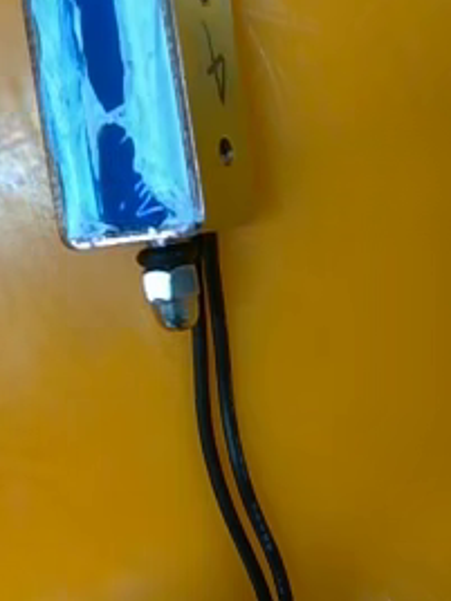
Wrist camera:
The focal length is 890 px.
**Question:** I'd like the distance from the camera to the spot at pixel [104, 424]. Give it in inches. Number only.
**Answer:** 4.1

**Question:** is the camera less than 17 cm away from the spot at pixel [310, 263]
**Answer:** Yep.

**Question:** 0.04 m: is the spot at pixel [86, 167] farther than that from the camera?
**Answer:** Yep.

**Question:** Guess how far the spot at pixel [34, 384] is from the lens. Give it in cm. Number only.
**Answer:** 10.3

